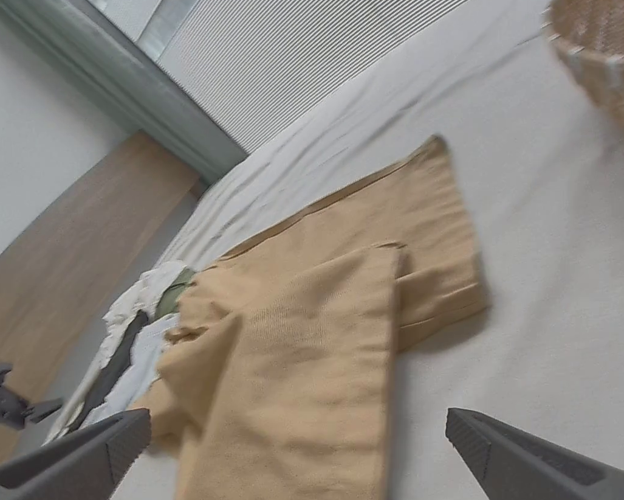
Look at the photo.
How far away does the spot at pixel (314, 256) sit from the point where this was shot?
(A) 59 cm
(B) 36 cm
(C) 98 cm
(B) 36 cm
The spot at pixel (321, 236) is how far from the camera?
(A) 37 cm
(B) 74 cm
(A) 37 cm
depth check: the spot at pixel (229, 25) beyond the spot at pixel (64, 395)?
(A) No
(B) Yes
(B) Yes
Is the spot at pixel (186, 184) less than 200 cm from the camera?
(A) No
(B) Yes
(B) Yes
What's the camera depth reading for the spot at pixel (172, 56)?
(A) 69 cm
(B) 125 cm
(B) 125 cm
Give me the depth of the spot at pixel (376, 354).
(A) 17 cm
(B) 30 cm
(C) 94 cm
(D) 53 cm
(A) 17 cm
